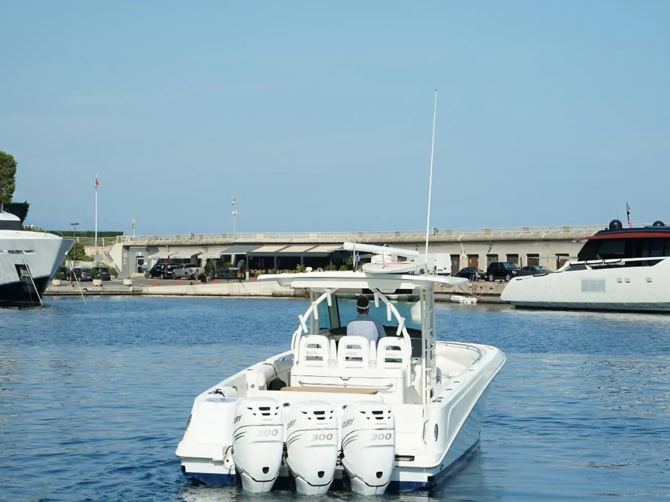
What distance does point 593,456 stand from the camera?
16.3 m

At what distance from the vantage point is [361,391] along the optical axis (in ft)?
44.6

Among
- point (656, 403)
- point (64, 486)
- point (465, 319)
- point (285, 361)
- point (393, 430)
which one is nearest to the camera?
point (393, 430)

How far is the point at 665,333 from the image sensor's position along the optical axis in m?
43.5

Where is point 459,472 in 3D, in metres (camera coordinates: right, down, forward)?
(1.85, 3.31, 14.42)

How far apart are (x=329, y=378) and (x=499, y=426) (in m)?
6.20

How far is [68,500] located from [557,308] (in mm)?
52284

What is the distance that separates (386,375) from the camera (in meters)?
13.9

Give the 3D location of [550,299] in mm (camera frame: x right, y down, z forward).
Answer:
(13652, 3098, 61175)

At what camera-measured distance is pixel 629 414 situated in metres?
21.0

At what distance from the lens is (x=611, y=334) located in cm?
4318

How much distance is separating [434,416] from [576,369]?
1910 cm

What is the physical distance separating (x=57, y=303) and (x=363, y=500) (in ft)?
198

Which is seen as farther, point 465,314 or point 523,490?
point 465,314

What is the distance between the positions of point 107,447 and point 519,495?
7.07 metres

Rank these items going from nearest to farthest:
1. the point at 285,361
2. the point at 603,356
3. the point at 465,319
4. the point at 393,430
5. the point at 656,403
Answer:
1. the point at 393,430
2. the point at 285,361
3. the point at 656,403
4. the point at 603,356
5. the point at 465,319

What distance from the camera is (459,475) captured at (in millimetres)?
14318

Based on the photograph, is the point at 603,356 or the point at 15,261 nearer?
the point at 603,356

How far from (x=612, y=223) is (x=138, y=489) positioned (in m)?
52.4

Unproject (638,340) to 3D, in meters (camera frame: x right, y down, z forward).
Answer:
(12.71, 3.75, 40.43)

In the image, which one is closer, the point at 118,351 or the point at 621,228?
the point at 118,351

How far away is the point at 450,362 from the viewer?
1998cm

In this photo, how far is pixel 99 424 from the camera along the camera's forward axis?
749 inches
